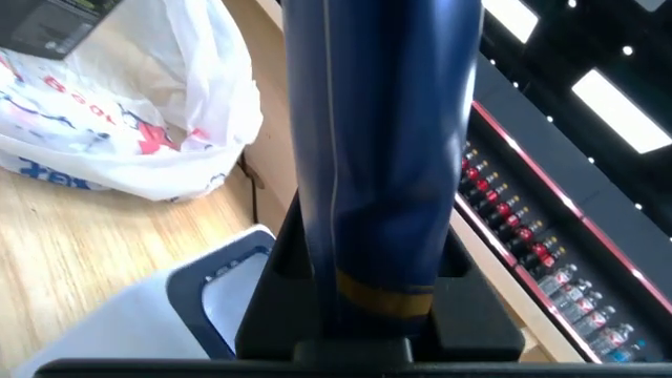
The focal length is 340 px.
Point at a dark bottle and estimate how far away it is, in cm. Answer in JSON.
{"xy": [505, 230], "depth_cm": 177.3}
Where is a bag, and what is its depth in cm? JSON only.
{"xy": [131, 117], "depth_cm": 30.6}
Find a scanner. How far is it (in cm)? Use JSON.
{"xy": [353, 298], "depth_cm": 6.2}
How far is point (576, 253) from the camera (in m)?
1.73
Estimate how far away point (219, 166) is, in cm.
27.4
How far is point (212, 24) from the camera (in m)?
0.34
